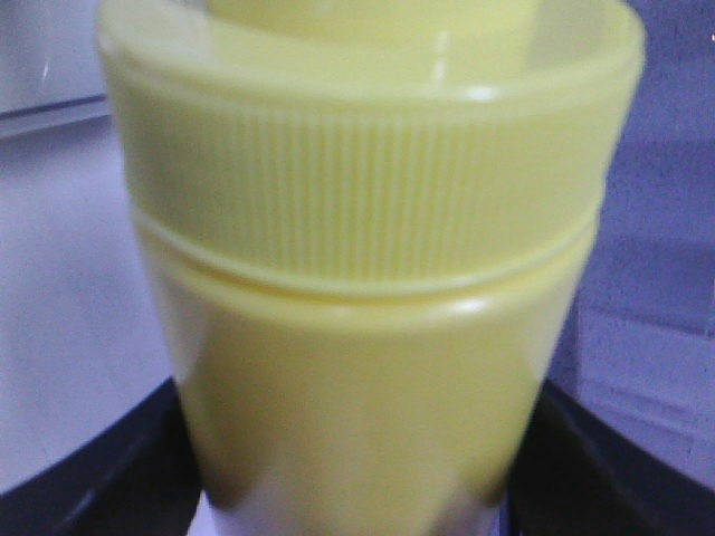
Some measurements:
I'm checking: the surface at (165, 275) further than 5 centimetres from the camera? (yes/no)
Yes.
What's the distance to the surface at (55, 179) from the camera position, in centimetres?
Approx. 19.4 centimetres.
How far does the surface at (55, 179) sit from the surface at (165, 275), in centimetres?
Approx. 15.4 centimetres.
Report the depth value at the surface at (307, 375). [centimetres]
Approx. 6.3 centimetres.
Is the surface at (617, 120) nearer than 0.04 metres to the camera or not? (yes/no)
No.
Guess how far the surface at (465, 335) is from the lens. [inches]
Approx. 2.7 inches.
